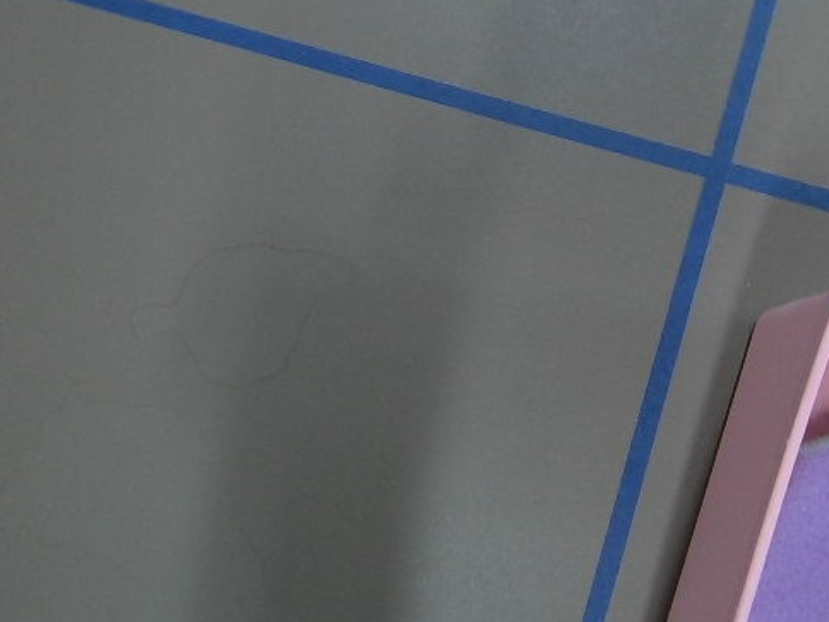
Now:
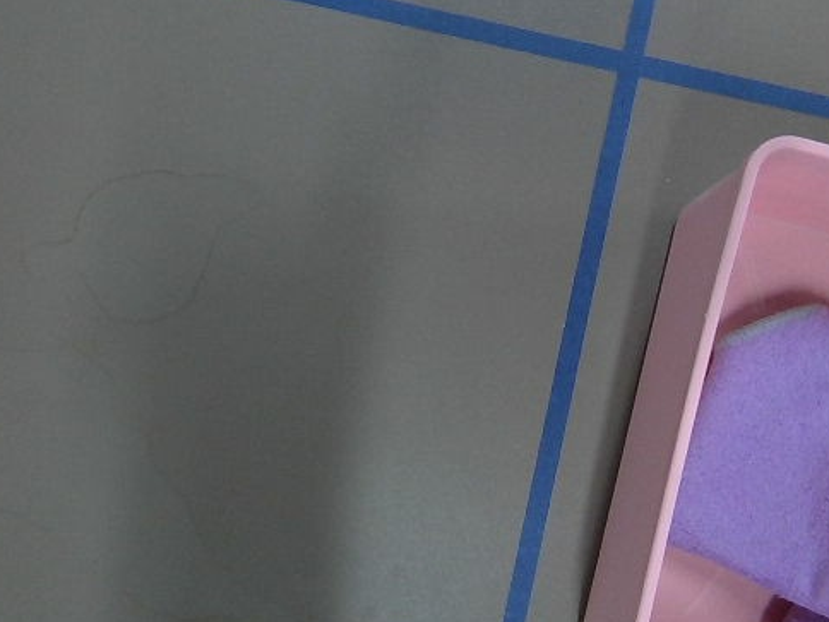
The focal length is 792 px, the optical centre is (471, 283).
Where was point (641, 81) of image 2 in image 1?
[727, 187]
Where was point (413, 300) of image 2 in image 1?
[492, 385]
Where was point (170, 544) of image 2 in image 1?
[243, 601]
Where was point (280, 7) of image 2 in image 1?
[385, 98]
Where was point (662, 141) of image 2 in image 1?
[744, 246]
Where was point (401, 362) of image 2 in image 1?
[476, 444]
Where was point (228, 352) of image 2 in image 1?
[312, 421]
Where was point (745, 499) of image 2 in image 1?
[810, 611]
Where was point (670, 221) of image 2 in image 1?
[748, 326]
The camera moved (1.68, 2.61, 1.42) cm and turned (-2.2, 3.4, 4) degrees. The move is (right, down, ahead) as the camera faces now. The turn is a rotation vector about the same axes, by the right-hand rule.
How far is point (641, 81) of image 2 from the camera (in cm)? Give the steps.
Match in image 1: (727, 187)
Lens distortion: small
Corrected for the turn = (727, 187) rotated by (2.2, -3.4, -4) degrees = (669, 142)
Shift in y = 142 − 81 = 61 px
Pixels from centre = 142 − 283 = -141 px
Depth = (focal length × move down − pixels from centre × move ahead) / shift = (792 × 2.61 − (-141) × 1.42) / 61 = (2067.12 − (-200.22)) / 61 = 2267.34 / 61 = 37.2 cm
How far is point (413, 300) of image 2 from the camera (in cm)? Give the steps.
Match in image 1: (492, 385)
Lens distortion: small
Corrected for the turn = (492, 385) rotated by (2.2, -3.4, -4) degrees = (451, 354)
Shift in y = 354 − 300 = 54 px
Pixels from centre = 354 − 283 = 71 px
Depth = (focal length × move down − pixels from centre × move ahead) / shift = (792 × 2.61 − 71 × 1.42) / 54 = (2067.12 − 100.82) / 54 = 1966.3 / 54 = 36.4 cm
